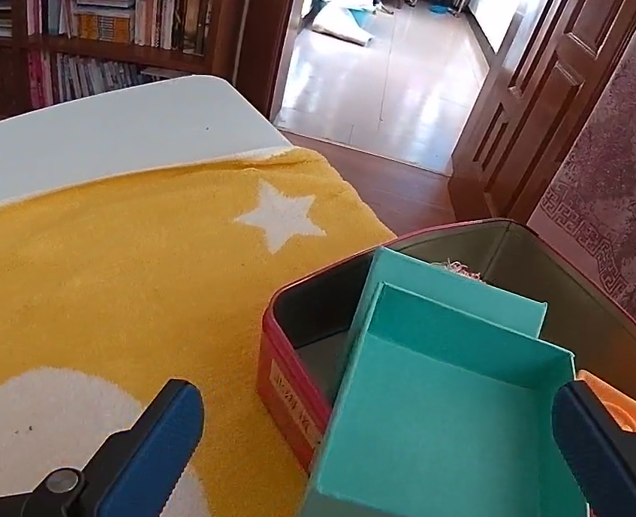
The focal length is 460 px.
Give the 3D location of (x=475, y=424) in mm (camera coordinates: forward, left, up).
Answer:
(157, -58, -62)

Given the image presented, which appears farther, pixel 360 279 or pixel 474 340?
pixel 360 279

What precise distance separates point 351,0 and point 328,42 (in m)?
0.445

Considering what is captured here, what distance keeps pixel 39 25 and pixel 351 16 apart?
2055 mm

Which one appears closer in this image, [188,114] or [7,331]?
[7,331]

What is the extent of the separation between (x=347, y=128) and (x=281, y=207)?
1614 mm

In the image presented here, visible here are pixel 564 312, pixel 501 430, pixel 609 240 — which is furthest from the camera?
pixel 609 240

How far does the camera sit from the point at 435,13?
3.709 meters

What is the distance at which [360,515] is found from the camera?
109 mm

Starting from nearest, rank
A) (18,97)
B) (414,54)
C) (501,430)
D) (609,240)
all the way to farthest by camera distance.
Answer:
1. (501,430)
2. (609,240)
3. (18,97)
4. (414,54)

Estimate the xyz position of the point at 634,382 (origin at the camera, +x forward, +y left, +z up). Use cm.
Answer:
(18.0, -15.2, -6.3)

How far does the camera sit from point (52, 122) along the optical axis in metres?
0.374

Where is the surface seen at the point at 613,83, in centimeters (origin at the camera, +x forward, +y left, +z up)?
(60.2, -47.9, 29.1)

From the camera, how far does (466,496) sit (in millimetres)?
131

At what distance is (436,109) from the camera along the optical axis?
220.3 centimetres

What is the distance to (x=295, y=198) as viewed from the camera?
0.339 meters

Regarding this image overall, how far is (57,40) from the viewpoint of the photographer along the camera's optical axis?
1255 millimetres

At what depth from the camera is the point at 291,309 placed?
203mm

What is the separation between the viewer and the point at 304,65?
7.353ft

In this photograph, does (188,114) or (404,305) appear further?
(188,114)

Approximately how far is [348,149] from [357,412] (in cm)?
163.3

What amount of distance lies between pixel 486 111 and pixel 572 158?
75.7cm

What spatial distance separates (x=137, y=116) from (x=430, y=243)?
31.7cm
